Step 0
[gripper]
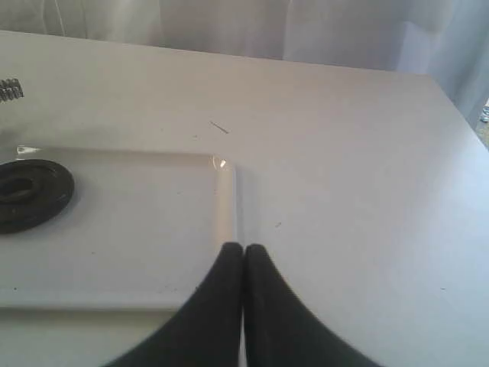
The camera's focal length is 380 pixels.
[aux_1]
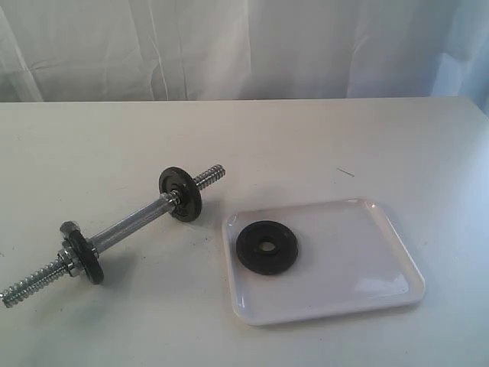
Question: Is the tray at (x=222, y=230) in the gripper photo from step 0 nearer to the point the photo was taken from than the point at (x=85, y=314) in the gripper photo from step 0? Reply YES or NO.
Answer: NO.

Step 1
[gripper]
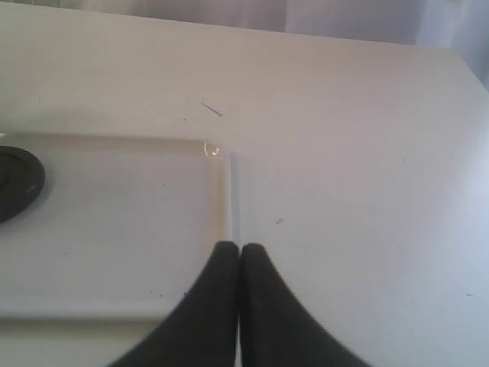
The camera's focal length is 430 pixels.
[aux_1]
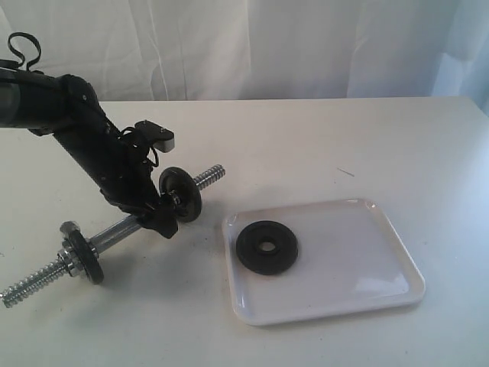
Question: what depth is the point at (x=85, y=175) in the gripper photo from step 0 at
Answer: From where the picture was taken, the point at (x=85, y=175) in the gripper photo from step 0 is about 0.392m away.

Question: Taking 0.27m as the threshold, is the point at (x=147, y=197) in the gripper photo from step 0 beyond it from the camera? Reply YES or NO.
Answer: YES.

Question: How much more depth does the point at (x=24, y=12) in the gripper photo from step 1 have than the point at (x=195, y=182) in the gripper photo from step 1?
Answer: The additional distance from the camera to the point at (x=24, y=12) in the gripper photo from step 1, beyond the point at (x=195, y=182) in the gripper photo from step 1, is 0.311m.

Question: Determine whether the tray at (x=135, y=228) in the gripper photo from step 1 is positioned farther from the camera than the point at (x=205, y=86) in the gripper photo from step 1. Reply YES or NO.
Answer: NO.

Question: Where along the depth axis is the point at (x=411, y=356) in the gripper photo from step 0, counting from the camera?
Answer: From where the picture was taken, the point at (x=411, y=356) in the gripper photo from step 0 is about 0.252m away.

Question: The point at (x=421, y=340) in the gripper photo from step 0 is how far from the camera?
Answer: The point at (x=421, y=340) in the gripper photo from step 0 has a depth from the camera of 0.260m.

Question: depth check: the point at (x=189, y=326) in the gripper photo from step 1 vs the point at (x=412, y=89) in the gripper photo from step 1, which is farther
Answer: Checking the point at (x=189, y=326) in the gripper photo from step 1 against the point at (x=412, y=89) in the gripper photo from step 1, the farther from the camera turns out to be the point at (x=412, y=89) in the gripper photo from step 1.

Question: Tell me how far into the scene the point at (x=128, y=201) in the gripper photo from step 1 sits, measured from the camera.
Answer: In camera coordinates, the point at (x=128, y=201) in the gripper photo from step 1 has a depth of 0.356m.

